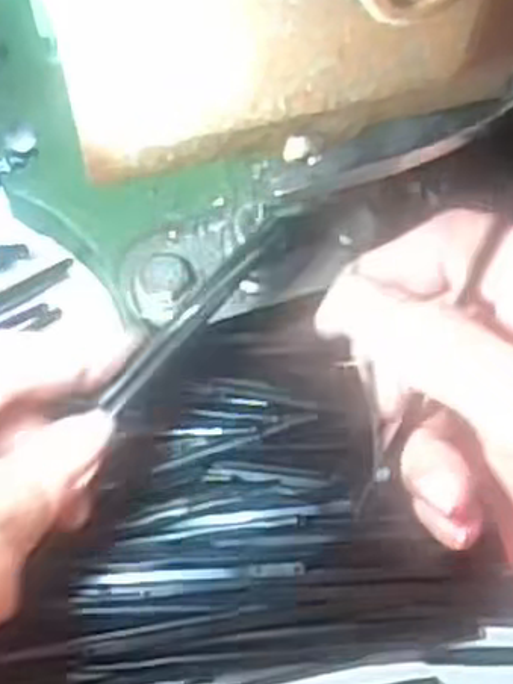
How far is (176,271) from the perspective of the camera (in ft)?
1.06

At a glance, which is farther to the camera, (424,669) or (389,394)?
(424,669)

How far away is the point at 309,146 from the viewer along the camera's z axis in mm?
219

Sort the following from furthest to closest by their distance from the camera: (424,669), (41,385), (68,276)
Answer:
(68,276) → (424,669) → (41,385)

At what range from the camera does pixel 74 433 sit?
10.76 inches

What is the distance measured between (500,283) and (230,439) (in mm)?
95

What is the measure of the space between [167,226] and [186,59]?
17.1 cm

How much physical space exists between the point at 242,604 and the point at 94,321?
0.11m

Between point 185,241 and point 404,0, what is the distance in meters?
0.17

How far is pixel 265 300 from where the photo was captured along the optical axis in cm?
32.7

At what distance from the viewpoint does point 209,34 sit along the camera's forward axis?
17.4 centimetres

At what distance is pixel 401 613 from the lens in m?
0.32

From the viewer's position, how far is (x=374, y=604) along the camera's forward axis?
12.54 inches

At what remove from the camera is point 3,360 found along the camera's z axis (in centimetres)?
27.1

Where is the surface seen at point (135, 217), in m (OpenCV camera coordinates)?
(-0.040, -0.041, 0.351)

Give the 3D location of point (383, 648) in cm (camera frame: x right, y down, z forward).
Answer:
(3.7, 9.0, 31.8)

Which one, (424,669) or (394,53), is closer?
(394,53)

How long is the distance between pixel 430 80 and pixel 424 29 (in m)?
0.02

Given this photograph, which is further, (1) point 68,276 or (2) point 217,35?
(1) point 68,276

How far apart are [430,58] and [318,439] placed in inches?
6.15

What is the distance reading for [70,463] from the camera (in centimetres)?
26.9

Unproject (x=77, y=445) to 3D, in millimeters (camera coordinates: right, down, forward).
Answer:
(-46, 27, 272)

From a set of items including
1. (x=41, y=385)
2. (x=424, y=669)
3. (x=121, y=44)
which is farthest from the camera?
(x=424, y=669)
